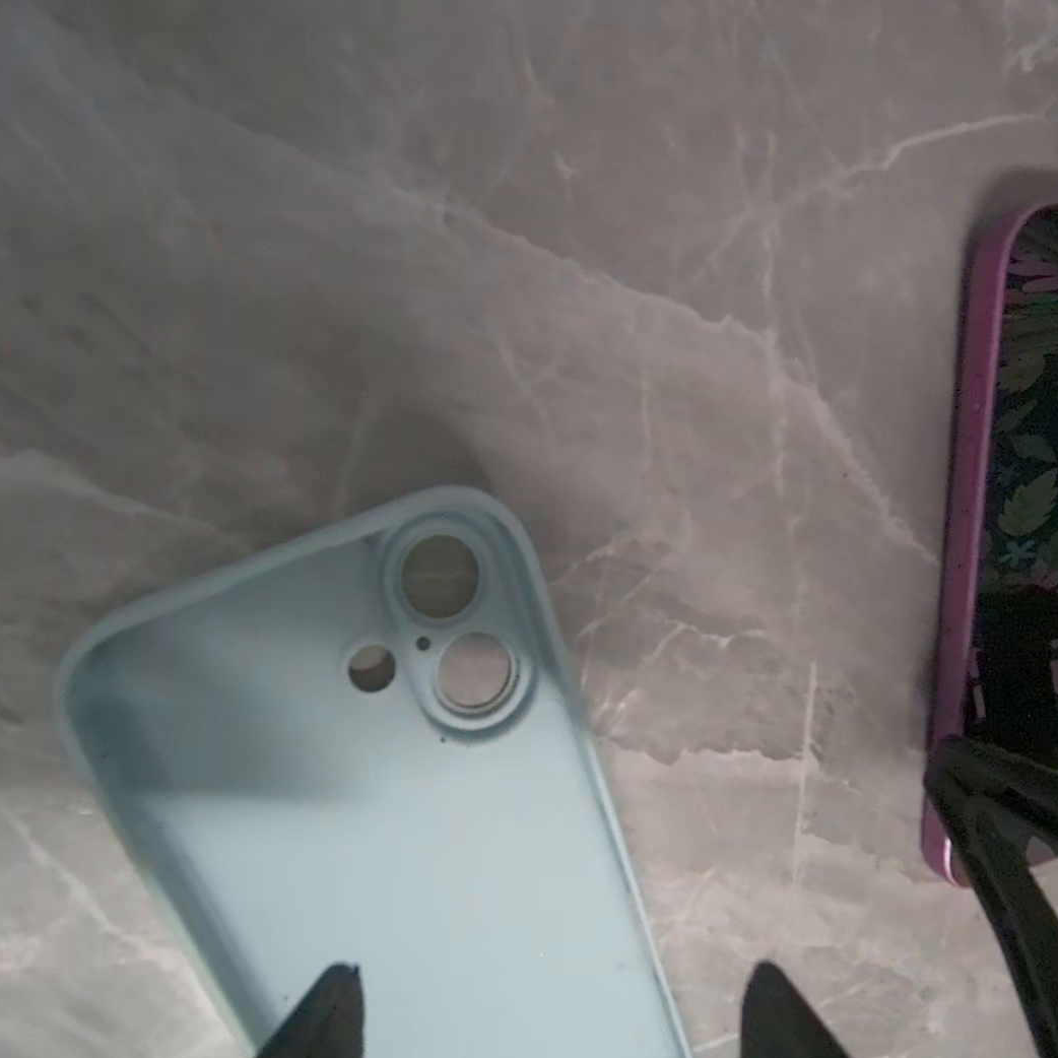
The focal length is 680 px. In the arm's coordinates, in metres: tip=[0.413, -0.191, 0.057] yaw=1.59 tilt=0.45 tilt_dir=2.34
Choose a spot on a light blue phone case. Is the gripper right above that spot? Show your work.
Light blue phone case: pixel (401, 823)
Where the gripper would land: (479, 858)
Offset right in the image ≈ -0.015 m
Offset up in the image ≈ 0.009 m
Image right, in the arm's axes = (cos(yaw), sin(yaw)) = (cos(1.59), sin(1.59)) = (-0.019, 1.000)
Image up, in the arm's axes = (-sin(yaw), cos(yaw)) = (-1.000, -0.019)
Move = offset right × image right + offset up × image up = -0.015 × (-0.019, 1.000) + 0.009 × (-1.000, -0.019) = (-0.009, -0.015) m
Goal = tip + move = (0.413, -0.191) + (-0.009, -0.015) = (0.404, -0.206) m
Length of the move = √((-0.009)² + (-0.015)²) = 0.017 m
Lined up (within 0.02 m)? 0.017 < 0.02, so yes
